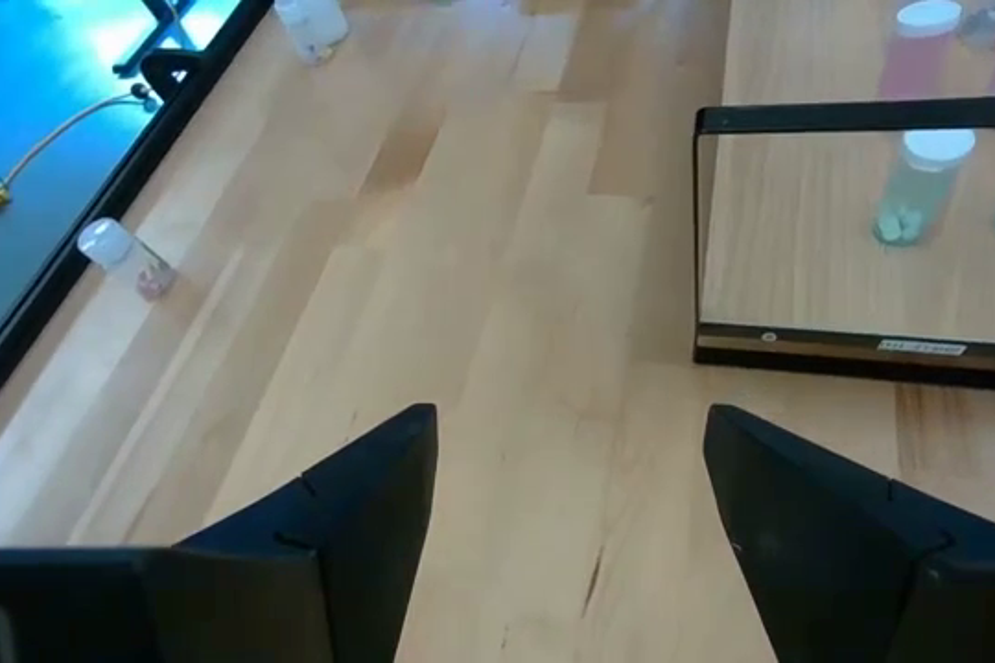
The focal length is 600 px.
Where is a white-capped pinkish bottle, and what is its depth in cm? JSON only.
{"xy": [913, 83], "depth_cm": 31.8}
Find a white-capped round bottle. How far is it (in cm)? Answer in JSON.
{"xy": [938, 148], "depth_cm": 25.4}
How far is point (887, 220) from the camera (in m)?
0.301
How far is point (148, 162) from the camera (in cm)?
57.8
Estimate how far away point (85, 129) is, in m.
2.569
